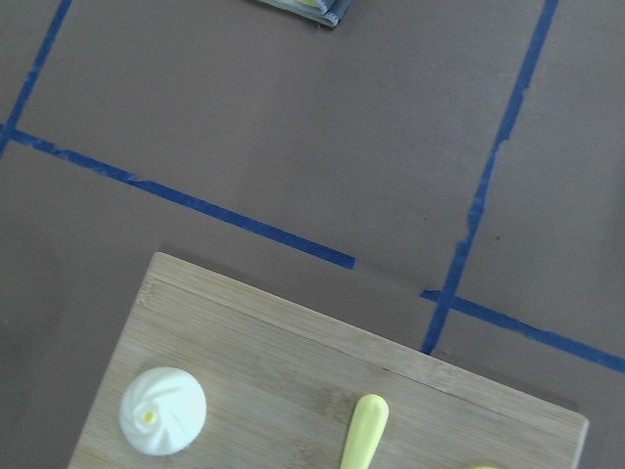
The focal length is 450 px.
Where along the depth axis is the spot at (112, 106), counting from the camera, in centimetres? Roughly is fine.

About 38 centimetres.

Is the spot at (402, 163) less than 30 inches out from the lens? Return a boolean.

True

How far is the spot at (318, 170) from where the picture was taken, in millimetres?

About 357 millimetres.

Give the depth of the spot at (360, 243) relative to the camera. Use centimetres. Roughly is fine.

About 35 centimetres.

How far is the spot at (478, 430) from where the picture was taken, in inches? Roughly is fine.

About 12 inches.

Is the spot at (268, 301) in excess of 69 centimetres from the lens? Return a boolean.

False

